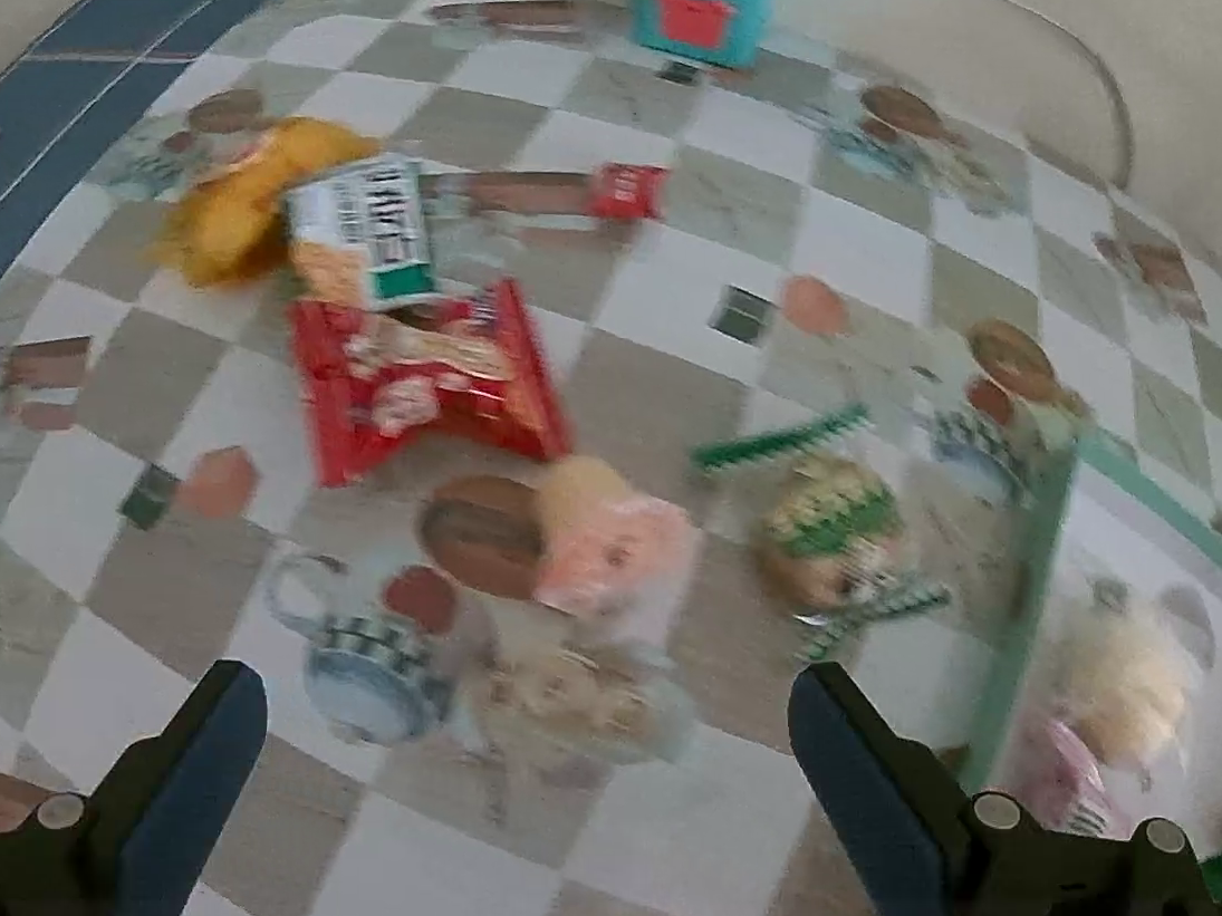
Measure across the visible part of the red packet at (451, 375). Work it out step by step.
Actual size ≈ 8.4 cm
Endpoints: (304, 394), (544, 364)
Size in the image = √((544 − 304)² + (394 − 364)²) = 242 px
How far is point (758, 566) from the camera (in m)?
0.220
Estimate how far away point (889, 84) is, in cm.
32.2
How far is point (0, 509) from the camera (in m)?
0.237
